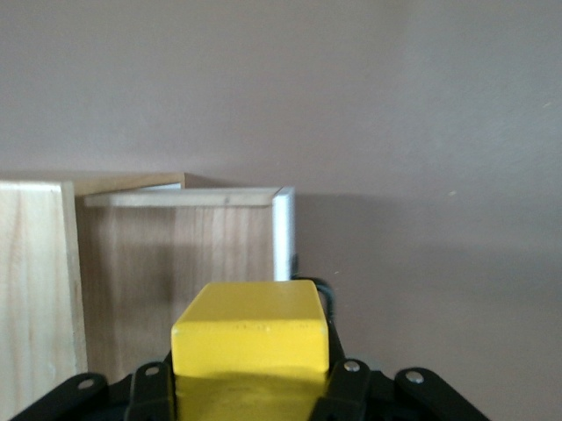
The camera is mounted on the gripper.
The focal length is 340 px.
- estimated depth of the spot at (23, 371): 25.8 cm.
- the spot at (39, 333) depth value: 25.3 cm.
- depth at the spot at (448, 348): 41.6 cm.
- the spot at (170, 373) camera range: 11.4 cm.
- camera depth of the spot at (23, 314): 25.2 cm.
- depth of the spot at (449, 167): 38.9 cm.
